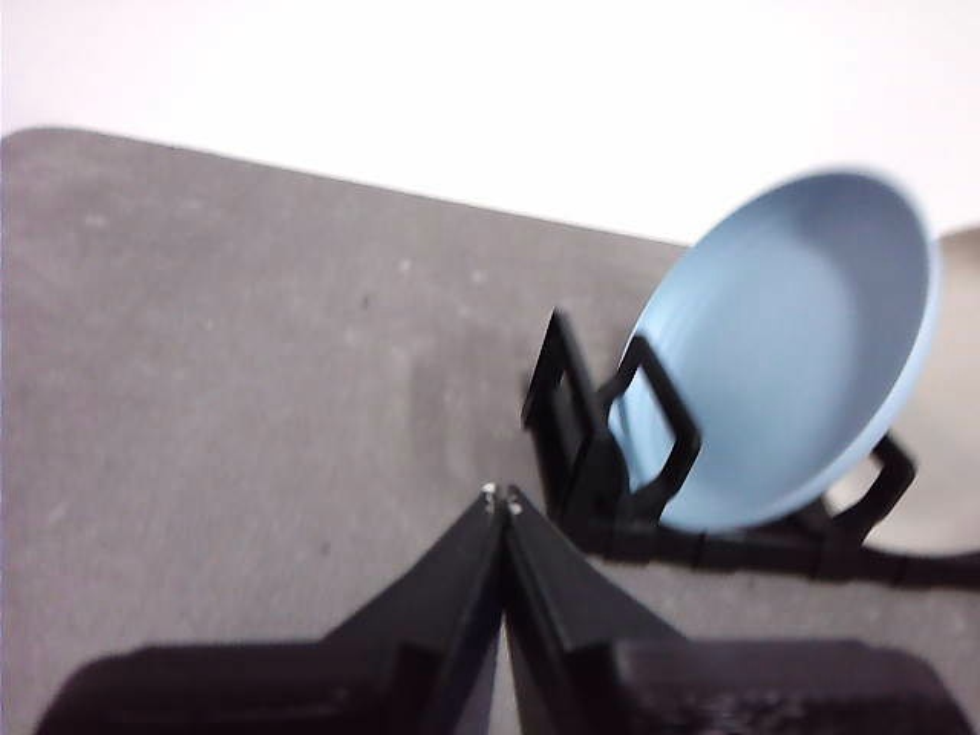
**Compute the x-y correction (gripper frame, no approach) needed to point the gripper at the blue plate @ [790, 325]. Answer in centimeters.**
Right 15.8 cm / down 4.0 cm

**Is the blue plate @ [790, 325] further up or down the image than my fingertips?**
Up

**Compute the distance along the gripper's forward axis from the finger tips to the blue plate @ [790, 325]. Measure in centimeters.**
25.1 cm

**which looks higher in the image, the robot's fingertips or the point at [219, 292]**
The point at [219, 292]

